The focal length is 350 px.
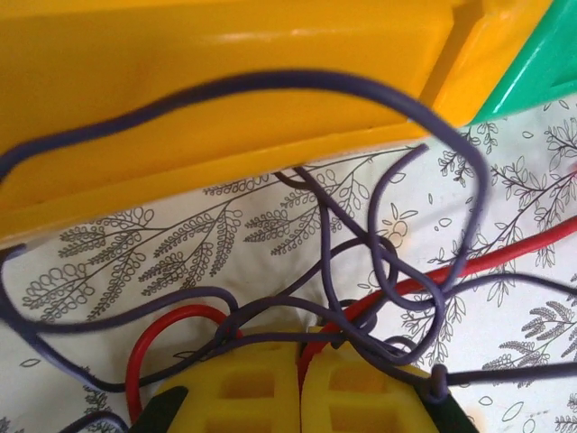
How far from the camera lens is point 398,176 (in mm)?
98

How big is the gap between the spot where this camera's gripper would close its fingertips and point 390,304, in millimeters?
28

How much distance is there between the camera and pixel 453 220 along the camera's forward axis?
0.11m

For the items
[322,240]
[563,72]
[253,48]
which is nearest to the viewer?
[253,48]

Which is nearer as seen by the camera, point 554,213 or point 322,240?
point 322,240

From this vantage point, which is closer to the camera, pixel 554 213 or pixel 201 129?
pixel 201 129

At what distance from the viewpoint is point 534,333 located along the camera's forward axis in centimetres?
12.1

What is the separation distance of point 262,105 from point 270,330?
0.06 meters

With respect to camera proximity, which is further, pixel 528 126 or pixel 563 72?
pixel 528 126

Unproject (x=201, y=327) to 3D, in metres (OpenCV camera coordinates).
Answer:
(-0.021, 0.025, 0.080)

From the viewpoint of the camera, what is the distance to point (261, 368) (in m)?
0.07

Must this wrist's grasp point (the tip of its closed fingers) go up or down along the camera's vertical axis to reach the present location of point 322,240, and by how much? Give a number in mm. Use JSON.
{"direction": "up", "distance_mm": 29}

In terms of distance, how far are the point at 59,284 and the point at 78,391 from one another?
2.3 centimetres

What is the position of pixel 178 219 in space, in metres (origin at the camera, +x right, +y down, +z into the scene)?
(-0.025, 0.001, 0.078)

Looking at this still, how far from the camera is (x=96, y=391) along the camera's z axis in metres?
0.07

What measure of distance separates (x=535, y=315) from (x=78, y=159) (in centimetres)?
14.2

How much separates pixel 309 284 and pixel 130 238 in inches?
1.72

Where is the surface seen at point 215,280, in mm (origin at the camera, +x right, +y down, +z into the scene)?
(-18, 15, 81)

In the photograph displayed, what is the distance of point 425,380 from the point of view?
63mm

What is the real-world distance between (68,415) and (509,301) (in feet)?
0.42

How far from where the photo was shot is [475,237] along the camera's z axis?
0.361 ft

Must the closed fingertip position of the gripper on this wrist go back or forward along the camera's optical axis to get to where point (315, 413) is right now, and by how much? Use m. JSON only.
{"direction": "back", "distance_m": 0.038}

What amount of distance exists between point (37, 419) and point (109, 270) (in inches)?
1.26

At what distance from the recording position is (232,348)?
0.08 meters

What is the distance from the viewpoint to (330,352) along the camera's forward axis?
76 millimetres

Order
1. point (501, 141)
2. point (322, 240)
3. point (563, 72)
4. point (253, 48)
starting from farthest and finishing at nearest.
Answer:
point (501, 141), point (322, 240), point (563, 72), point (253, 48)

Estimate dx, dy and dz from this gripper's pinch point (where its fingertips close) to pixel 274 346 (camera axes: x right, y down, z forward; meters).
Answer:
(-0.006, -0.004, -0.013)
